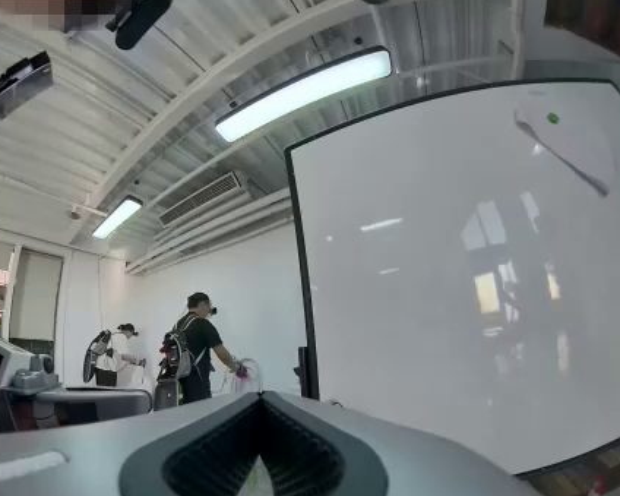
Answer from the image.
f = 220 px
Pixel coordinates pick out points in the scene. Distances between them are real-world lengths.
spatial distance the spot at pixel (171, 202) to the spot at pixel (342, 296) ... 277.0cm
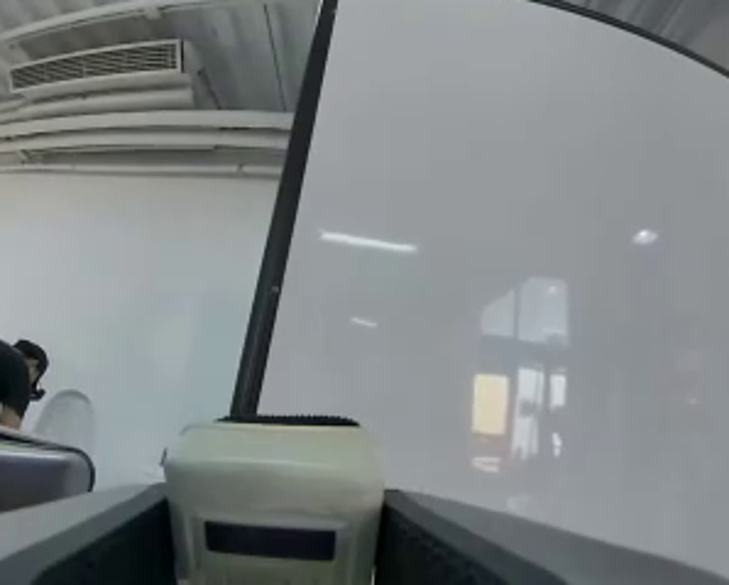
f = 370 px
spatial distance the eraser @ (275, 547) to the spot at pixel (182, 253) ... 225.6cm
